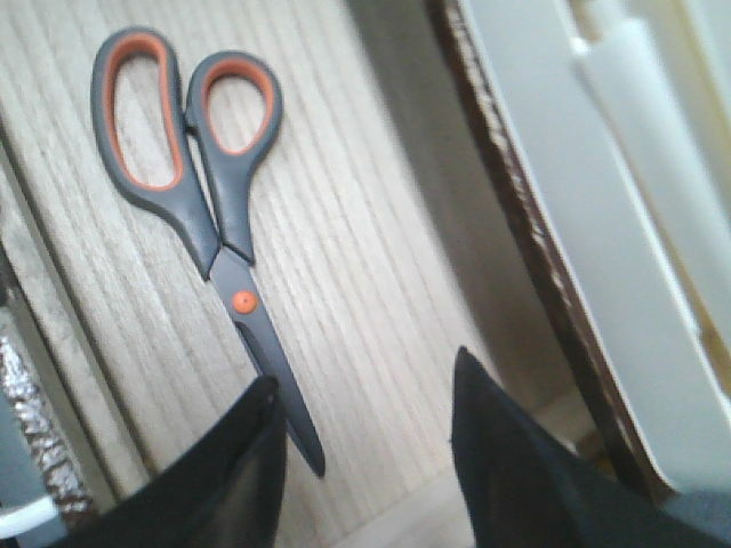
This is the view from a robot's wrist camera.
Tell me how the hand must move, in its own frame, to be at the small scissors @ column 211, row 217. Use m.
Left by 0.066 m, up by 0.006 m, forward by 0.125 m.
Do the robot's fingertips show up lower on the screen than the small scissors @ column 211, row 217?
Yes.
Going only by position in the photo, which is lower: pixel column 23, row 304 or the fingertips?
The fingertips.
